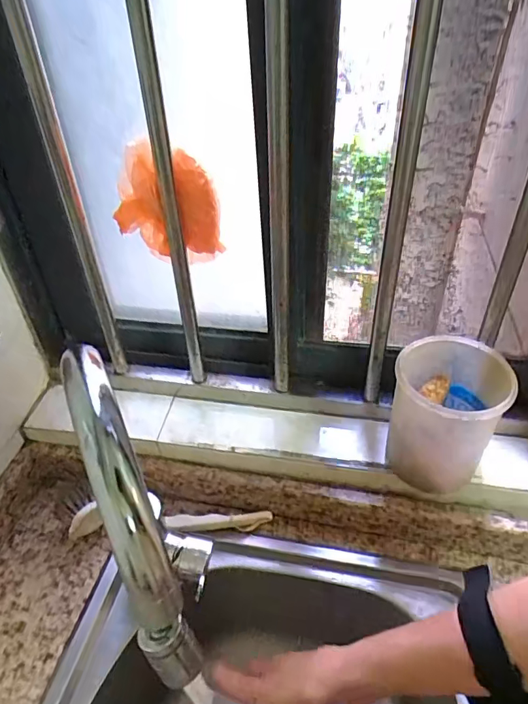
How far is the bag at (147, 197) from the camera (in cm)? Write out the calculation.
Opposite edges: (150, 143), (150, 251)
True size ≈ 10.3 cm
Apparent size = 251 − 143 = 108 px
Focal length ≈ 480 px
Depth = focal length × true size / apparent size = 480 × 10.3 / 108 = 45.8 cm
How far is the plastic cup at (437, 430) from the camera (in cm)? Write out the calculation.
Opposite edges: (447, 335), (447, 494)
True size ≈ 15.2 cm
Apparent size = 494 − 335 = 159 px
Depth = focal length × true size / apparent size = 480 × 15.2 / 159 = 45.9 cm
